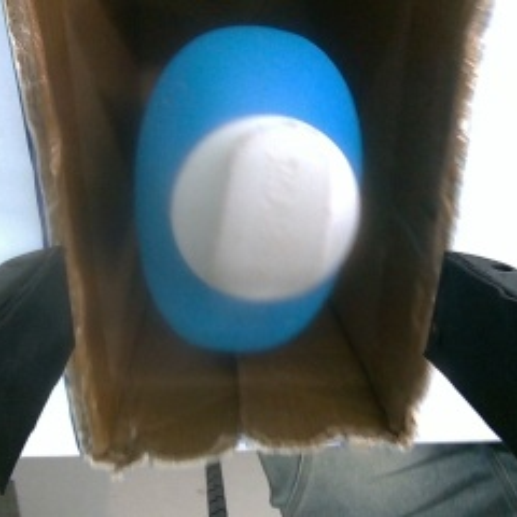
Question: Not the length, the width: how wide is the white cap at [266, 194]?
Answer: 4.0 cm

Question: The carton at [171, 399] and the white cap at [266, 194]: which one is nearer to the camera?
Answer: the white cap

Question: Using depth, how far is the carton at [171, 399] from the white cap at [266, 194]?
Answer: 8.3 cm

